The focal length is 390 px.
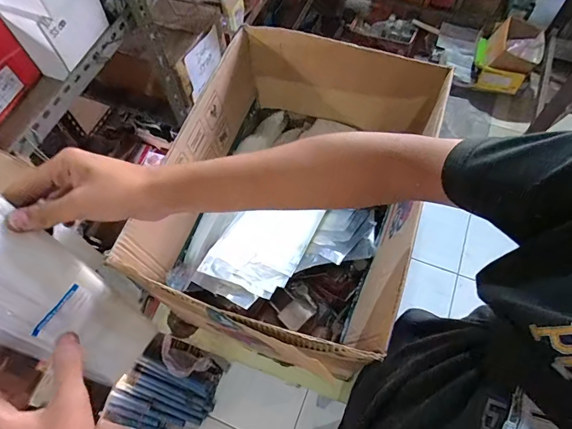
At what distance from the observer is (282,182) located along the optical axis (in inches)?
14.99

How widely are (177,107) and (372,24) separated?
160.1cm

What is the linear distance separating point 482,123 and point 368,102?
139.8 cm

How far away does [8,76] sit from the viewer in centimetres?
54.5

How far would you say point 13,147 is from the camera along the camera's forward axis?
0.528 m

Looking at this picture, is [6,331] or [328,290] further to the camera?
[328,290]

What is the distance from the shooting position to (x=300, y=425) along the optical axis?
1295 mm

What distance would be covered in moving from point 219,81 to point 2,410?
19.14 inches

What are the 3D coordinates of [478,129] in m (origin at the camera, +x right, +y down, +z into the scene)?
(0.901, -0.400, 1.803)

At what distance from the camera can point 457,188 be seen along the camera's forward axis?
319 mm

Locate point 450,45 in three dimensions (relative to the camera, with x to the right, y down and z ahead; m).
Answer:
(0.857, -0.880, 2.003)

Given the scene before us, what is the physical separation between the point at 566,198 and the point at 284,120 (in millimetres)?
624

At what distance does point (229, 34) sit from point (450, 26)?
1546 mm

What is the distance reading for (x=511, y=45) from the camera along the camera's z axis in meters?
1.760

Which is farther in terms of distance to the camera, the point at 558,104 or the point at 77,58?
the point at 558,104

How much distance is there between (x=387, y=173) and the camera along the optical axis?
14.34 inches

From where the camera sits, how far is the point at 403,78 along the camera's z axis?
2.080 feet

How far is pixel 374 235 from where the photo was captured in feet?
2.079

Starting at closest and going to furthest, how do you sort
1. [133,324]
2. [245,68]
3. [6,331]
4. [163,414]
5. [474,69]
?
1. [6,331]
2. [133,324]
3. [245,68]
4. [163,414]
5. [474,69]

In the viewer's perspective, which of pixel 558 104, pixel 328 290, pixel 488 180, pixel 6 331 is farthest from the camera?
pixel 558 104

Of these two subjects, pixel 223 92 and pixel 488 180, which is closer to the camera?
pixel 488 180

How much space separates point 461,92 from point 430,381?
196.2 cm

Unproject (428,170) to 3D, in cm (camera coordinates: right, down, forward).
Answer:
(13.0, -4.0, 35.3)
